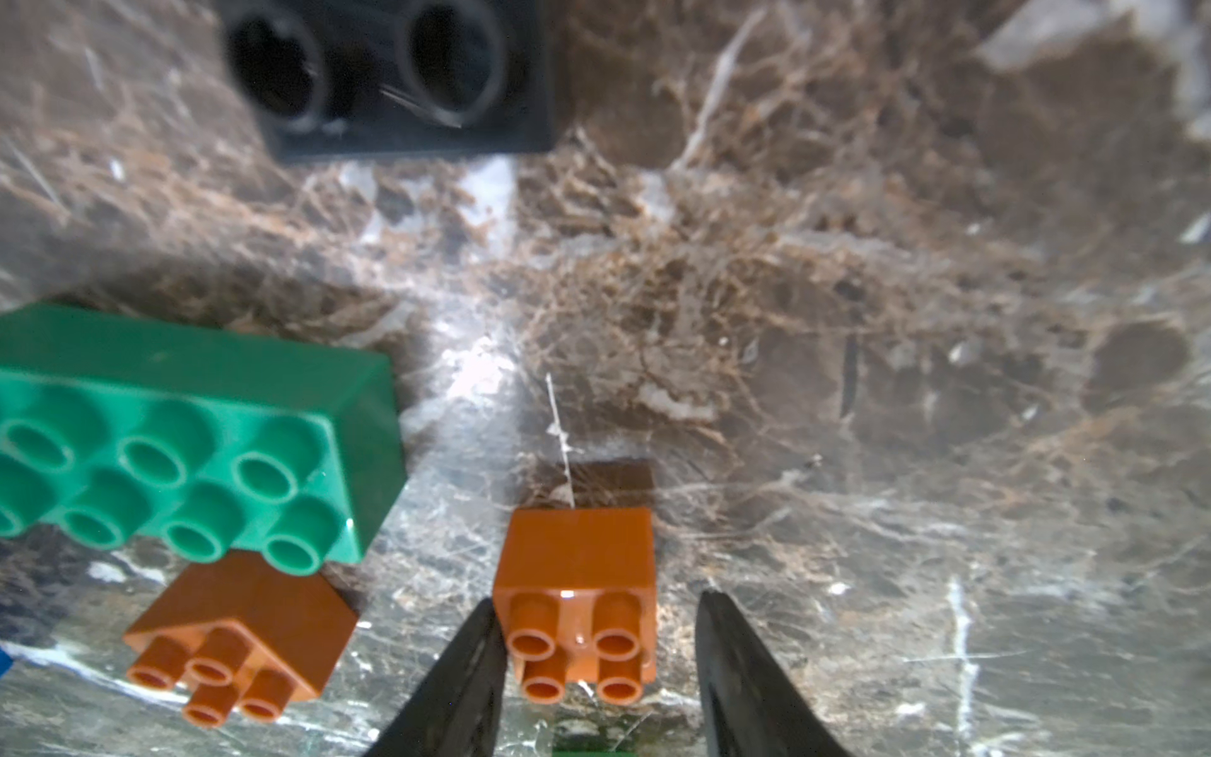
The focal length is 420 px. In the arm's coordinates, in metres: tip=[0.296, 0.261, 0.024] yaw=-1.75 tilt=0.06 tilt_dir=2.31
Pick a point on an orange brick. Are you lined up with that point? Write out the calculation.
Orange brick: pixel (577, 551)
Going straight down, the gripper lands at: (607, 618)
Error right in the picture ≈ -0.007 m
Error up in the picture ≈ 0.018 m
Picture right, in the arm's axes = (cos(yaw), sin(yaw)) = (cos(-1.75), sin(-1.75)) = (-0.178, -0.984)
Picture up, in the arm's axes = (-sin(yaw), cos(yaw)) = (0.984, -0.178)
Move = error right × picture right + error up × picture up = -0.007 × (-0.178, -0.984) + 0.018 × (0.984, -0.178) = (0.019, 0.004) m
New position = tip + move = (0.296, 0.261) + (0.019, 0.004) = (0.315, 0.265) m
Length of the move = √(0.019² + 0.004²) = 0.019 m
Lined up (within 0.02 m)? 0.019 < 0.02, so yes
